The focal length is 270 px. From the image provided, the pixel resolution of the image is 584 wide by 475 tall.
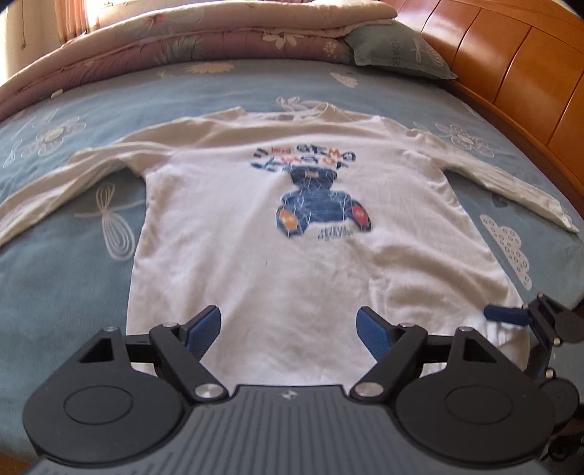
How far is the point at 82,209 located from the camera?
26.0cm

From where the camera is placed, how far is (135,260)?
8.74 inches

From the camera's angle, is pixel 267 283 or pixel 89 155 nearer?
pixel 267 283

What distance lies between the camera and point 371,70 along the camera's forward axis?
81.1cm

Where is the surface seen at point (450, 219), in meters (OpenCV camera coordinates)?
(0.213, -0.036, 0.314)

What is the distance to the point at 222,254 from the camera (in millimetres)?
242

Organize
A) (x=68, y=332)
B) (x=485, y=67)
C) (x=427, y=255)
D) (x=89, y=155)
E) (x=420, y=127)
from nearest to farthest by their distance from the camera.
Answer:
(x=68, y=332) → (x=427, y=255) → (x=89, y=155) → (x=420, y=127) → (x=485, y=67)

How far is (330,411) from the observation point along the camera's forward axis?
53 mm

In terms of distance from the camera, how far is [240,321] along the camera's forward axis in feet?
0.673

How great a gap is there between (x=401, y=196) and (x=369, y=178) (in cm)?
4.8

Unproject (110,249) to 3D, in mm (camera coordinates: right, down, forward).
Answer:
(-181, 3, 233)

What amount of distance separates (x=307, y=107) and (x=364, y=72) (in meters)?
0.482

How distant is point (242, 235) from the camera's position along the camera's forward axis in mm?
258

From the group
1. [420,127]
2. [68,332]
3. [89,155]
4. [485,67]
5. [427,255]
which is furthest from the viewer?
[485,67]

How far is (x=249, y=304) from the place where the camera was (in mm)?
215

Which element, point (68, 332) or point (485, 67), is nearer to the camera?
point (68, 332)

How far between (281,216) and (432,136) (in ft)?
1.294

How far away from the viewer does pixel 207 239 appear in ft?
0.825

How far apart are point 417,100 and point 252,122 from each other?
1.778 feet

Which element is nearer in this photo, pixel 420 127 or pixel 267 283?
pixel 267 283

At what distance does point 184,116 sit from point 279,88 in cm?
24.2

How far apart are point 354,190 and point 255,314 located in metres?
0.197

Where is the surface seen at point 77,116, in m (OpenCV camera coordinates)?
(-0.500, -0.306, 0.440)
